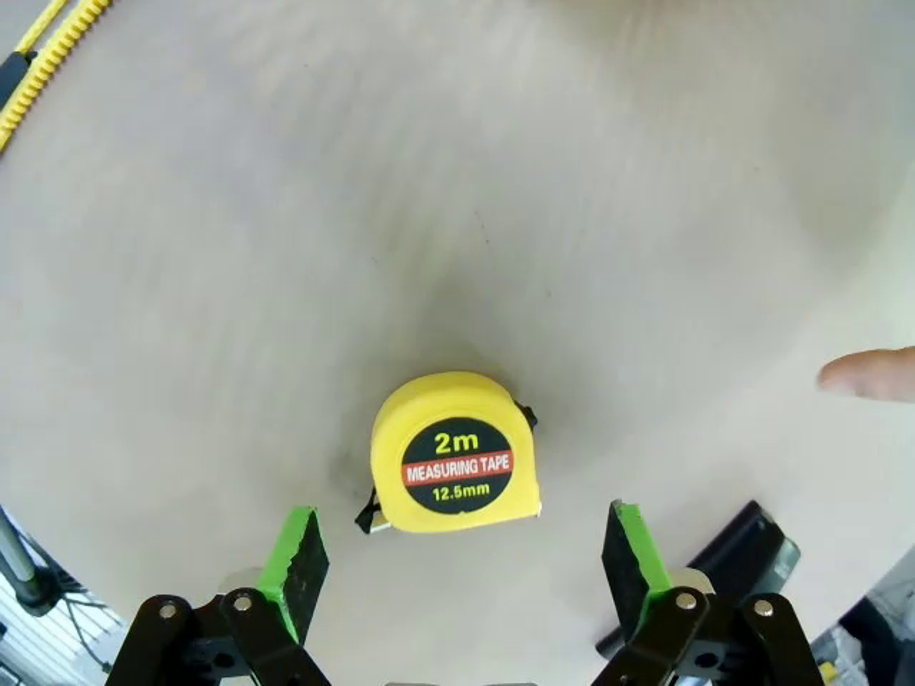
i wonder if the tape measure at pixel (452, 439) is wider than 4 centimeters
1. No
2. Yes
2
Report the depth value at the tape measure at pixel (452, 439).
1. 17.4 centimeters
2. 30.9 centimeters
1
